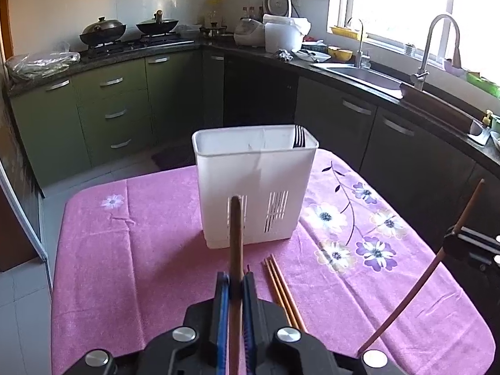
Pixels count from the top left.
Question: hey, quick one: which side does the pink flowered cloth @ column 129, row 278 need to scoot toward to be centred horizontally in the picture?
a. left b. right
Answer: b. right

Question: If someone slid the white slotted utensil holder @ column 257, row 188 over to the pink flowered cloth @ column 129, row 278, would it travel up or down in the frame?
a. down b. up
Answer: a. down

Question: To end up at the pink flowered cloth @ column 129, row 278, should the white slotted utensil holder @ column 257, row 188 be nudged left or right?
a. left b. right
Answer: a. left

Question: In this gripper camera view, is the white slotted utensil holder @ column 257, row 188 narrow enough to fit between fingers that open to 10 centimeters?
a. Yes b. No
Answer: b. No

